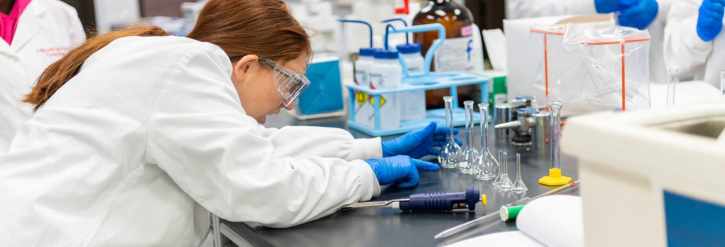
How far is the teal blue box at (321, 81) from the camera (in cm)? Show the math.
Edges: (319, 57), (319, 113)
True span ≈ 20.9 cm
Span in pixels = 113 − 57 = 56 px
Focal length ≈ 530 px
Depth = focal length × true span ÷ span in pixels = 530 × 20.9 ÷ 56 = 197.8 cm
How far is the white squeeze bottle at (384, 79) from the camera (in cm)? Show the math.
Edges: (385, 50), (385, 129)
True span ≈ 23.4 cm
Span in pixels = 129 − 50 = 79 px
Depth = focal length × true span ÷ span in pixels = 530 × 23.4 ÷ 79 = 157.0 cm
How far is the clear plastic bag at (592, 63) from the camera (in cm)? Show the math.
Edges: (549, 88), (649, 87)
True span ≈ 27.5 cm
Span in pixels = √((649 − 549)² + (88 − 87)²) = 100 px
Depth = focal length × true span ÷ span in pixels = 530 × 27.5 ÷ 100 = 145.8 cm
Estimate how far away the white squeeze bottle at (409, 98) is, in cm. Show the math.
Edges: (409, 43), (414, 119)
True span ≈ 24.8 cm
Span in pixels = √((414 − 409)² + (119 − 43)²) = 76 px
Depth = focal length × true span ÷ span in pixels = 530 × 24.8 ÷ 76 = 172.9 cm
